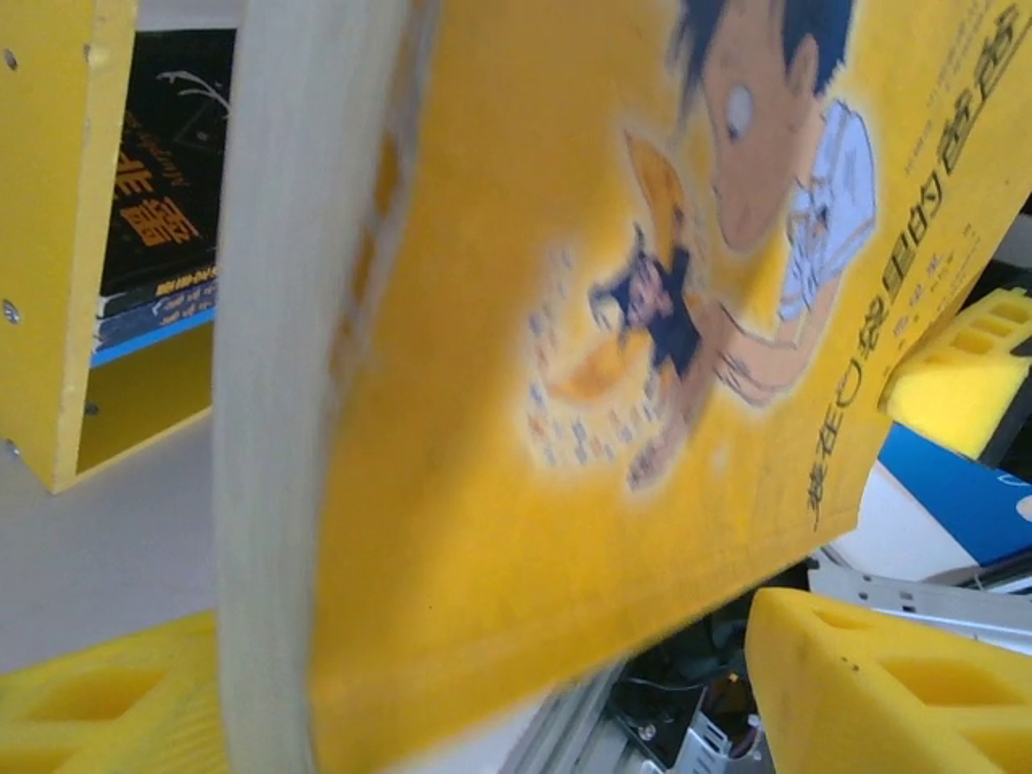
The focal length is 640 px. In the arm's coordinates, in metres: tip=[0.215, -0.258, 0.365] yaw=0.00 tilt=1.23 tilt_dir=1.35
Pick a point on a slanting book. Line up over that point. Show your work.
Slanting book: at (532, 452)
Spot straight below the gripper: (527, 622)
Error right in the picture ≈ -0.015 m
Error up in the picture ≈ 0.008 m
Picture right, in the arm's axes = (cos(yaw), sin(yaw)) = (cos(0.00), sin(0.00)) = (1.000, 0.000)
Picture up, in the arm's axes = (-sin(yaw), cos(yaw)) = (0.000, 1.000)
Move = error right · picture right + error up · picture up = -0.015 · (1.000, 0.000) + 0.008 · (0.000, 1.000) = (-0.015, 0.008) m
Target = tip + move = (0.215, -0.258) + (-0.015, 0.008) = (0.200, -0.250) m
Length of the move = √((-0.015)² + 0.008²) = 0.017 m
Already lined up (within 0.02 m)? 0.017 < 0.02, so yes
